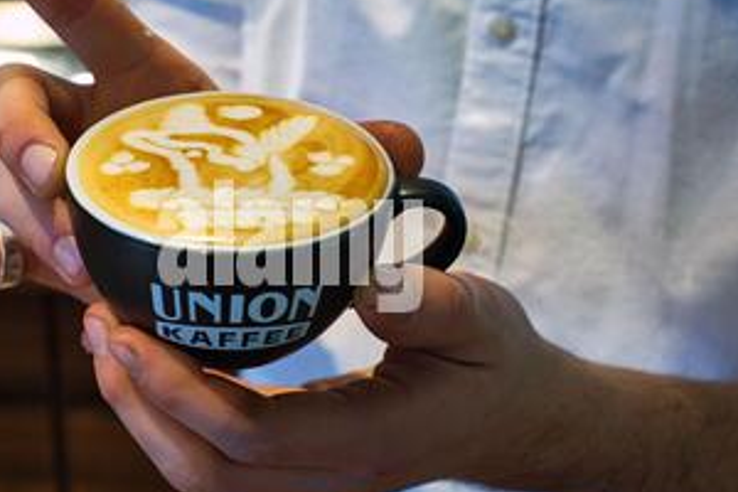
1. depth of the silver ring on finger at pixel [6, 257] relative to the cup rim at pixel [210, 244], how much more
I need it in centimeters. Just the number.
12.8
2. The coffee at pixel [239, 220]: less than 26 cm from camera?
no
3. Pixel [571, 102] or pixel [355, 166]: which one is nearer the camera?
pixel [355, 166]
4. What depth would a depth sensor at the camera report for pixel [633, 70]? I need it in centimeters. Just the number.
67.9
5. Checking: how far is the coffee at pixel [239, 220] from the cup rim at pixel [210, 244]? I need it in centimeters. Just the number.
1.4
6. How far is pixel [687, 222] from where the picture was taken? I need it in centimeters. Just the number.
68.7
